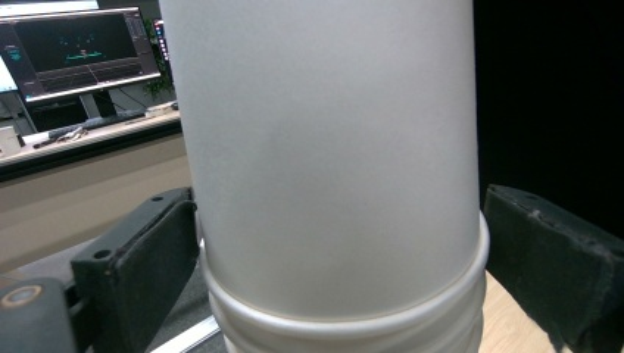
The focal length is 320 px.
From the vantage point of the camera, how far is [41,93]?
1.35m

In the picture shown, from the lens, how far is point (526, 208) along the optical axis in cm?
7.9

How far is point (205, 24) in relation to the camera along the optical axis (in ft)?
0.16

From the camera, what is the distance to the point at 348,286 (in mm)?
56

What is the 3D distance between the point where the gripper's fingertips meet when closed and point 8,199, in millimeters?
1368

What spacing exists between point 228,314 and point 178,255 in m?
0.03

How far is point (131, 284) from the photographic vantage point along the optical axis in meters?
0.07

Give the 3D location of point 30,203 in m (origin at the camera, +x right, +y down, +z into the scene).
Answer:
(-0.956, 0.091, 1.074)

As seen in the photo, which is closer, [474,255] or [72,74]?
[474,255]

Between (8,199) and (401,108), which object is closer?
(401,108)

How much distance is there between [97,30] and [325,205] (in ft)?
5.97

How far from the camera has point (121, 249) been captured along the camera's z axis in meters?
0.07

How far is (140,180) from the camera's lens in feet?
4.17

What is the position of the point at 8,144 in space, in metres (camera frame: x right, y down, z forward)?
(-1.073, -0.113, 1.120)

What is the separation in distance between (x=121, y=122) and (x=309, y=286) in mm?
1620

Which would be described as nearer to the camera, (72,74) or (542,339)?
(542,339)

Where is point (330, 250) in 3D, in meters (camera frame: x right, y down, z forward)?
(0.003, 0.012, 0.054)

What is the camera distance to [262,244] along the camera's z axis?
57 millimetres

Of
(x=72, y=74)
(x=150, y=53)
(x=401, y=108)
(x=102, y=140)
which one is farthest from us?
(x=150, y=53)

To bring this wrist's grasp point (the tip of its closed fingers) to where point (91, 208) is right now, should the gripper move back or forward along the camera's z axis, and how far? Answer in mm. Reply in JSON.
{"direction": "forward", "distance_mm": 1076}

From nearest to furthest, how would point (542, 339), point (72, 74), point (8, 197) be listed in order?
point (542, 339), point (8, 197), point (72, 74)

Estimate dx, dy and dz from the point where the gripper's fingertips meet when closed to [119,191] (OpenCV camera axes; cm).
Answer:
(-75.8, 5.1, 112.3)

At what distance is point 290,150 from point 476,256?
0.05 meters

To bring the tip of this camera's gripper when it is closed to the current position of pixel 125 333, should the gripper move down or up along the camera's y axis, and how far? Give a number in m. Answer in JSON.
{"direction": "down", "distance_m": 0.024}

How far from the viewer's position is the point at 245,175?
54mm

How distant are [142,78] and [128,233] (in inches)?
69.51

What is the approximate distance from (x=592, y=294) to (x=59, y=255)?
149.6cm
